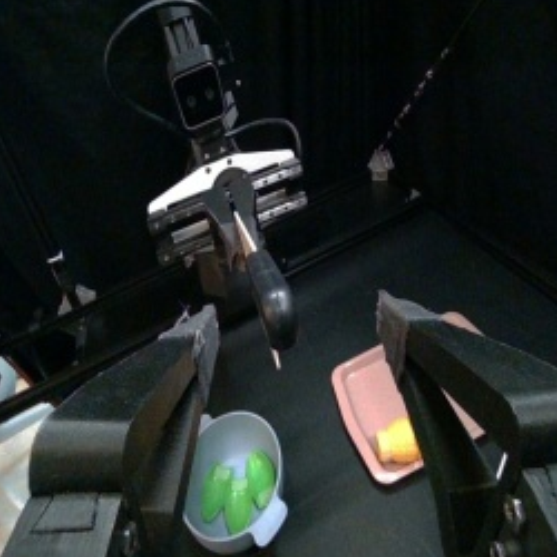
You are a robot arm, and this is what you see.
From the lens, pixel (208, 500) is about 41.9 centimeters away.
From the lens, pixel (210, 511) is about 41.2 centimeters away.
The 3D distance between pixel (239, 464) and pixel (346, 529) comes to 14.0 centimeters.
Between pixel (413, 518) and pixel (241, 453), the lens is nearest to pixel (413, 518).
